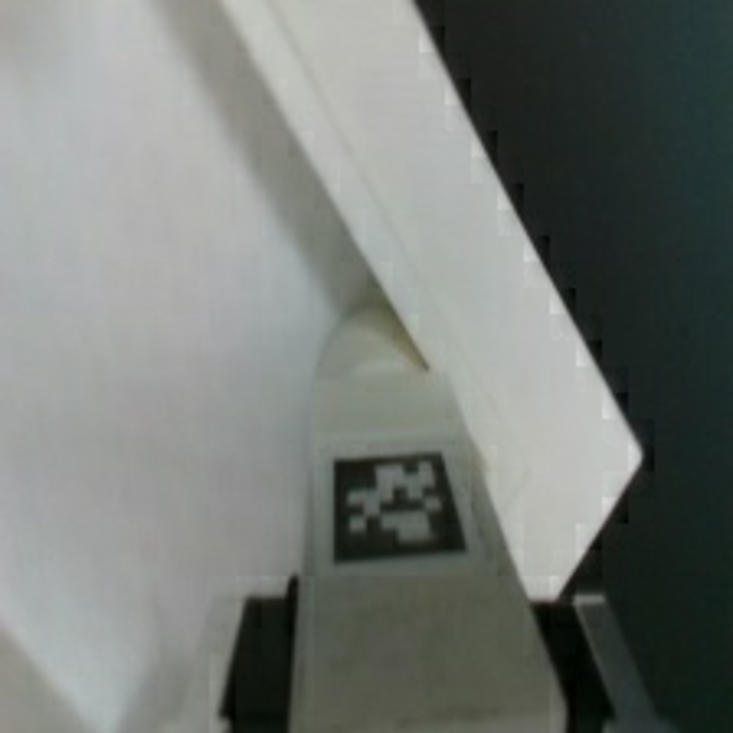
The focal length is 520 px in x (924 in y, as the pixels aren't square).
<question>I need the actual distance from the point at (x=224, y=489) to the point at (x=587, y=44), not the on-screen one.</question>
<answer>Approx. 12.0 cm</answer>
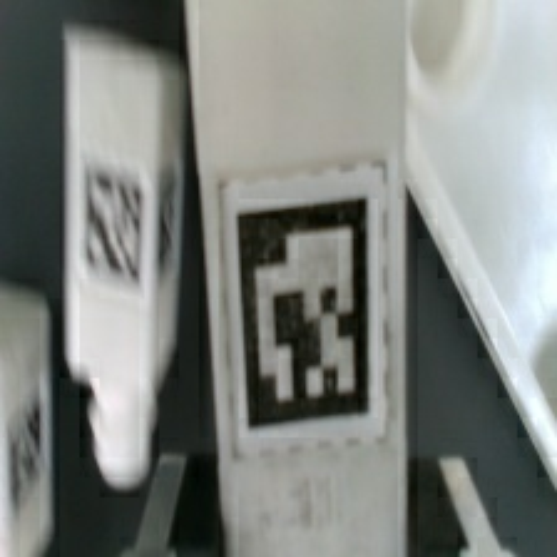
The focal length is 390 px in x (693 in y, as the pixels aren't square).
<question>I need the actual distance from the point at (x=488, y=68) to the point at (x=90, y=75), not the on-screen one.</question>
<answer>Approx. 14.1 cm</answer>
